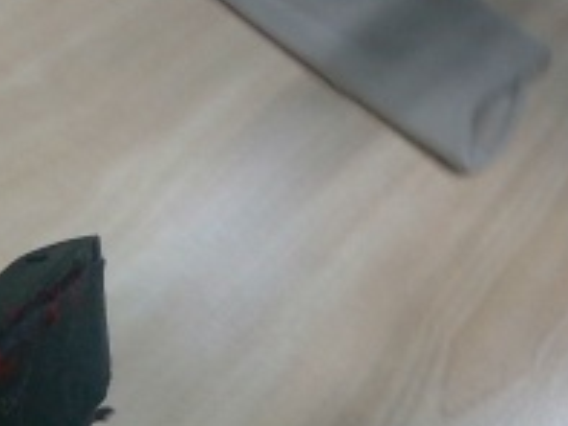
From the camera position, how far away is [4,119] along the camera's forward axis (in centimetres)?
22.1

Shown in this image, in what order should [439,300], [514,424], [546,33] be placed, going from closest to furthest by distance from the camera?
[514,424], [439,300], [546,33]

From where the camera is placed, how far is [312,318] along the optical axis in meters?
0.186

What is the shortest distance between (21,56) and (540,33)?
0.714ft

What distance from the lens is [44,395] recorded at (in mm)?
75

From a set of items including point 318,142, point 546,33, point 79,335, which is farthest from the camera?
point 546,33

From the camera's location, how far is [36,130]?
0.219m

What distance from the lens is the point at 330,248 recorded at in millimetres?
202

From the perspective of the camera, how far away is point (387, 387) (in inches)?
6.89

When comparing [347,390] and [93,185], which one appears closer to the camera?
[347,390]

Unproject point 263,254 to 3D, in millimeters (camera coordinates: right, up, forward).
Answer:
(-6, -13, 198)

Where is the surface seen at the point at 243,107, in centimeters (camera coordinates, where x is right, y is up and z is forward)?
(-1.5, 3.8, 23.5)

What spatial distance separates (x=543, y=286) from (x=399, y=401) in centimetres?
6.6

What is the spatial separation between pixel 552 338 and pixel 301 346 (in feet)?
0.257

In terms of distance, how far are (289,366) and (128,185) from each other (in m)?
0.082

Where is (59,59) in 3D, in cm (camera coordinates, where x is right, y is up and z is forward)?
(-8.5, 5.8, 24.1)

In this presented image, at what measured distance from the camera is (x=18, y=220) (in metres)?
0.196

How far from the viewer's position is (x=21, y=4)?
25.8cm

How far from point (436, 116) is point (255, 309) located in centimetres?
11.0

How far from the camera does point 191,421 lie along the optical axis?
16.3 cm

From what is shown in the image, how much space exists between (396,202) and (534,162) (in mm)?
60

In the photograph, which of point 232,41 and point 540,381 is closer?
point 540,381

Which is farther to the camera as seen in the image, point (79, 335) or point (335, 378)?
point (335, 378)
